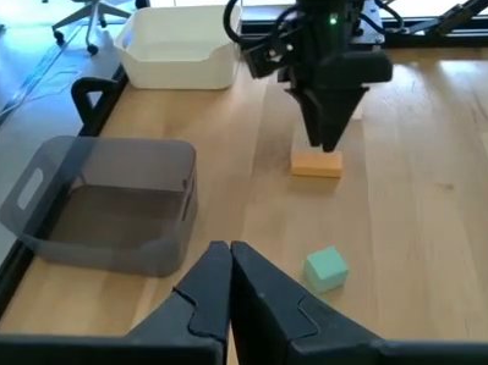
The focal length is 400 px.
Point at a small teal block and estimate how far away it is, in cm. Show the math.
Position in the image: (327, 271)
Edges: (306, 277), (345, 263)
Size in pixels = √((345 − 306)² + (277 − 263)²) = 41 px
Actual size ≈ 4.0 cm
Distance = focal length × actual size / size in pixels = 400 × 4.0 / 41 = 39.0 cm
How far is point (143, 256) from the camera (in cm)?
39.9
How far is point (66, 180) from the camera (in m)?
0.536
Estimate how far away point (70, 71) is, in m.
2.638
